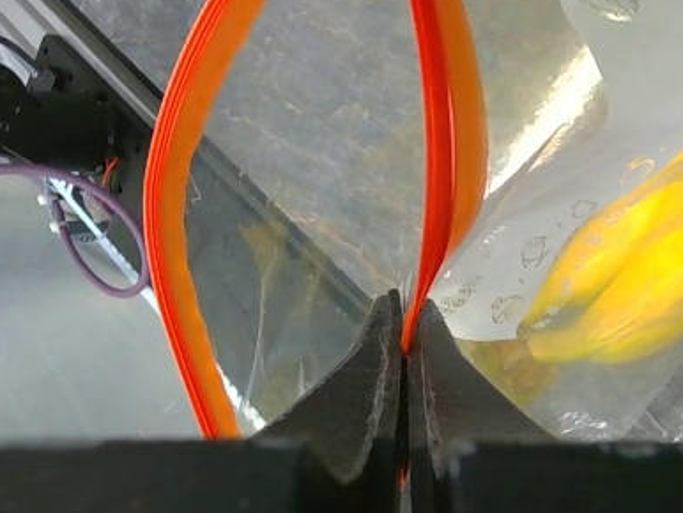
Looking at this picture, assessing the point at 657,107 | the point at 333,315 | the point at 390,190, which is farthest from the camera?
the point at 333,315

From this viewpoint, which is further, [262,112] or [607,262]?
[262,112]

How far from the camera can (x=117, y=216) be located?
58.4 centimetres

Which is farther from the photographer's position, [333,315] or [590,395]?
[333,315]

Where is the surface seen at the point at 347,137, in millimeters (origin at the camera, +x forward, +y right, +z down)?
(441, 5, -76)

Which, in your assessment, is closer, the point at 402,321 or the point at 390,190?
the point at 402,321

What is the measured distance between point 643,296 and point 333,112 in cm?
22.3

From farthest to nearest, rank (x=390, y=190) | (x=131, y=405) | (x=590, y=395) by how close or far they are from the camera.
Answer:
(x=131, y=405)
(x=390, y=190)
(x=590, y=395)

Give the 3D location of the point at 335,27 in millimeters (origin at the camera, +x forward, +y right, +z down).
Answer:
(435, -4, -146)

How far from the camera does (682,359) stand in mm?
337

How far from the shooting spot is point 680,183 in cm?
30.9

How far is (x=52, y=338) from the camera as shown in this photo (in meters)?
0.670

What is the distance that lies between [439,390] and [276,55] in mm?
406

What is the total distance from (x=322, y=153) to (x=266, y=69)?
2.88 inches

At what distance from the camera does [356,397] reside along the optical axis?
0.093 metres

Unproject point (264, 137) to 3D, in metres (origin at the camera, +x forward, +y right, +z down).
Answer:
(0.483, -0.052, -0.083)

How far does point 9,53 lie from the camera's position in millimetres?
643

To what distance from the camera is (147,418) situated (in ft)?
1.973

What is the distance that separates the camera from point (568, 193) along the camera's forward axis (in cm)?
34.8

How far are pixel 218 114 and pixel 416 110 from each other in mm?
166

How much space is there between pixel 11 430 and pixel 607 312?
0.622 metres

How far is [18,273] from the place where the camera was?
0.688 metres

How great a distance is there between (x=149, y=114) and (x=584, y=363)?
37.4cm
